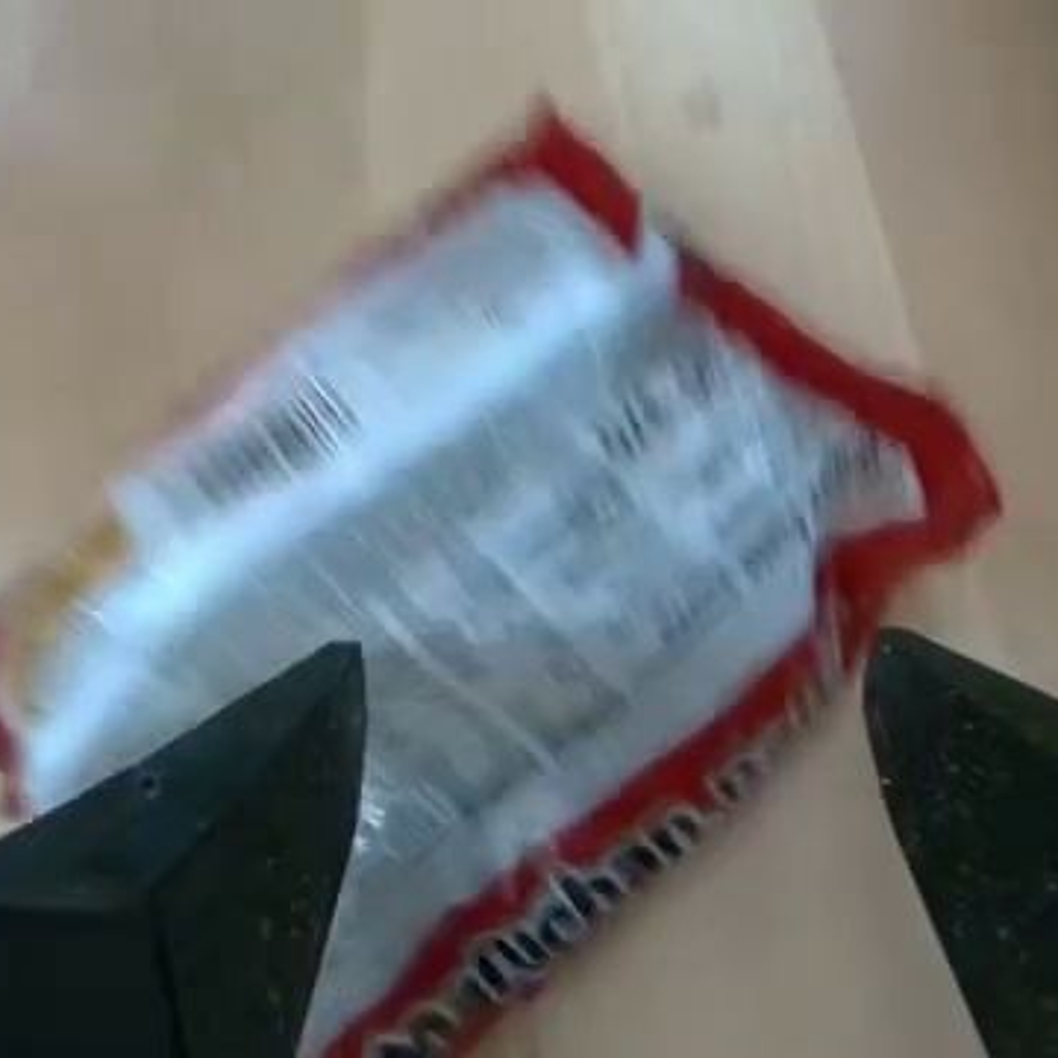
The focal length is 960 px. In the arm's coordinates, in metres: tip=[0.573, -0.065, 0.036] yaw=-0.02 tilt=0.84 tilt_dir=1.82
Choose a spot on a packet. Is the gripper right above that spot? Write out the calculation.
Packet: pixel (548, 480)
Where the gripper would land: (642, 720)
Gap right in the picture ≈ -0.010 m
Gap up in the picture ≈ 0.031 m
Picture right, in the arm's axes = (cos(yaw), sin(yaw)) = (cos(-0.02), sin(-0.02)) = (1.000, -0.020)
Picture up, in the arm's axes = (-sin(yaw), cos(yaw)) = (0.020, 1.000)
Move = gap right * picture right + gap up * picture up = -0.010 * (1.000, -0.020) + 0.031 * (0.020, 1.000) = (-0.009, 0.031) m
Target = tip + move = (0.573, -0.065) + (-0.009, 0.031) = (0.564, -0.034) m
Distance to move = sqrt((-0.009)^2 + 0.031^2) = 0.032 m
Lined up (within 0.02 m)? 0.032 >= 0.02, so no
